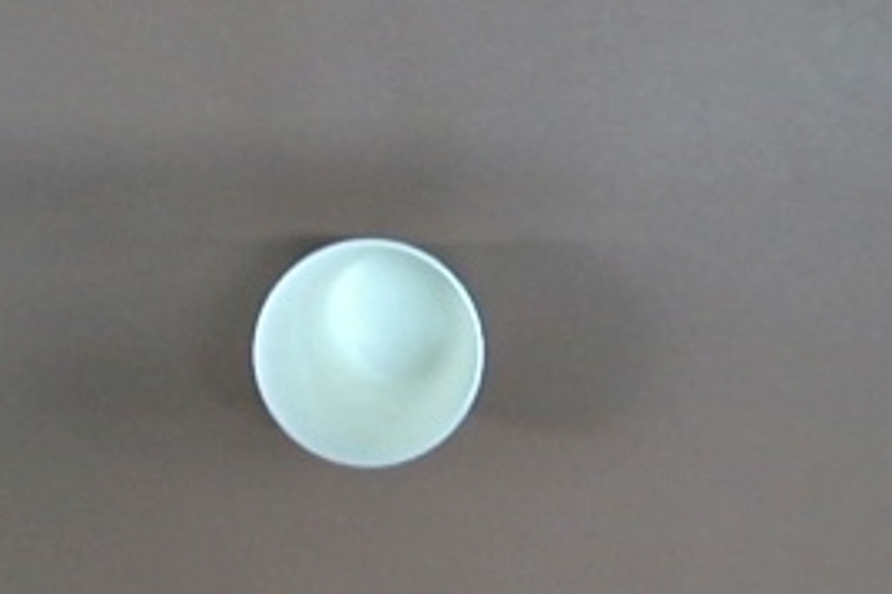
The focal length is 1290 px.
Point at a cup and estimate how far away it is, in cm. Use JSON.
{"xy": [366, 336], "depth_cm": 47.0}
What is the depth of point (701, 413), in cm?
50.0
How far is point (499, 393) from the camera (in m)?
0.504
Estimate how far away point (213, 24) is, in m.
0.502
